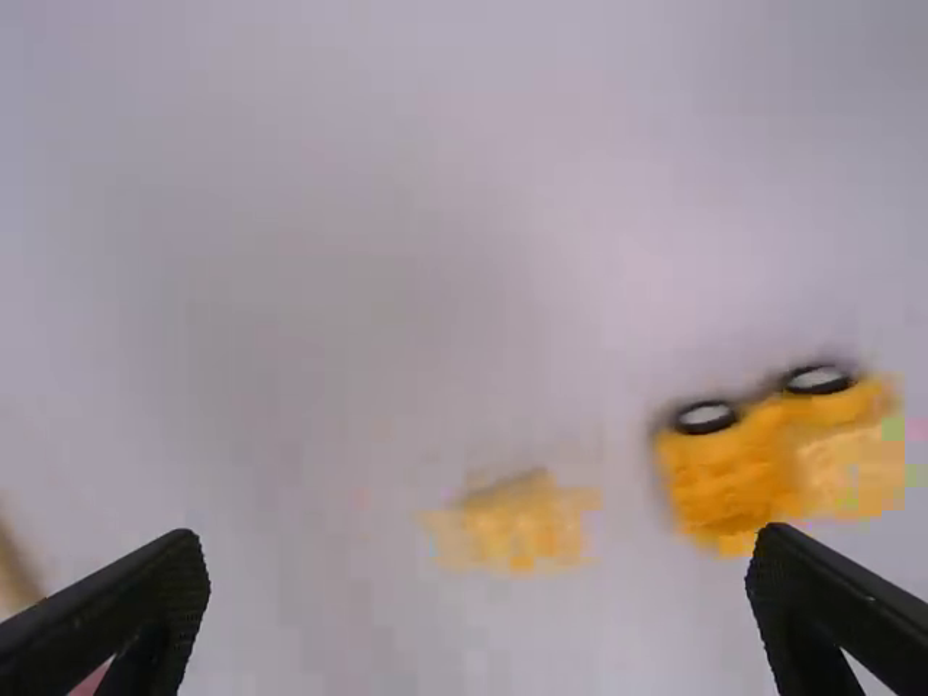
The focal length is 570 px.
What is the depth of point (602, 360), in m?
0.246
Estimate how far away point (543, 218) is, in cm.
23.3
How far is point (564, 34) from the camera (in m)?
0.218
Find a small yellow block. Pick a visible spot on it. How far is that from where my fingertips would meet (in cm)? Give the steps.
Where the fingertips would meet: pixel (479, 559), depth ≈ 9.5 cm
Small yellow block: pixel (521, 527), depth ≈ 23.8 cm
Ahead = object depth - fingertip depth = 23.8 - 9.5 = 14.3 cm
Right of the fingertips ≈ 1.8 cm
Down from the fingertips ≈ 3.9 cm
Total distance = √(ahead² + right² + down²) = √(14.3² + 1.8² + 3.9²) = 14.9 cm
